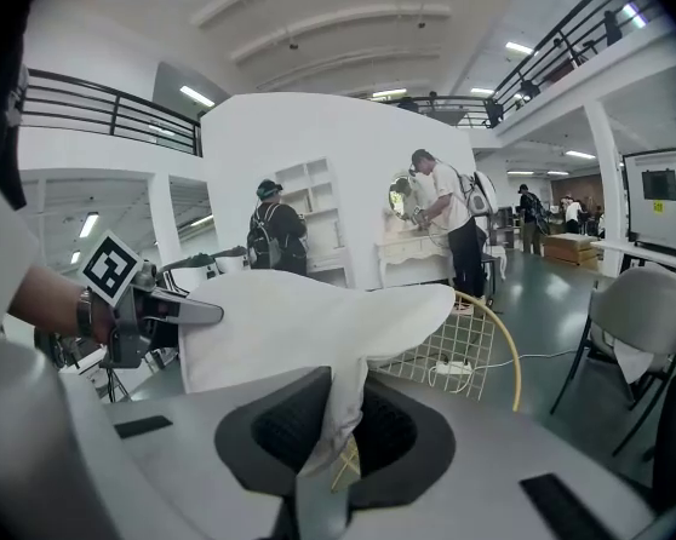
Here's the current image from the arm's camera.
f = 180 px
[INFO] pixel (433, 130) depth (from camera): 1.92 meters
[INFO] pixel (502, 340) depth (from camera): 1.05 meters
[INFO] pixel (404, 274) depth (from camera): 2.35 meters
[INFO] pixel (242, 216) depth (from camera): 2.54 meters
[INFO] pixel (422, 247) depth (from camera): 1.86 meters
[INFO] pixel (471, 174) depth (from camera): 1.96 meters
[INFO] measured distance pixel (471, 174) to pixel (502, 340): 2.08 meters
